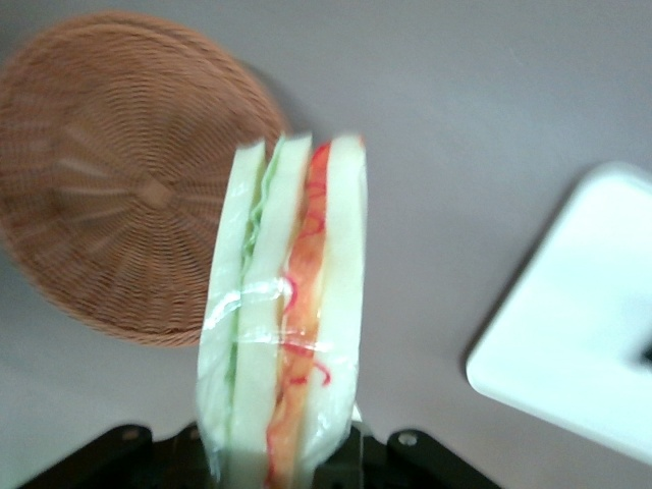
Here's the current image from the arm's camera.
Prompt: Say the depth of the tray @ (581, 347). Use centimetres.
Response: 42.5 cm.

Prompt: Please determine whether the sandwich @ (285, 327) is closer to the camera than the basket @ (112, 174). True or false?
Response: True.

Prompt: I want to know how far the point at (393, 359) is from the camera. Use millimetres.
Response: 445 mm.

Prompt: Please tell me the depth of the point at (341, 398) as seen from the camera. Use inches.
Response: 4.0 in.

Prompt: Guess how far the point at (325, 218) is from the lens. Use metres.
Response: 0.116 m.

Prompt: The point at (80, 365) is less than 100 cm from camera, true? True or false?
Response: True.

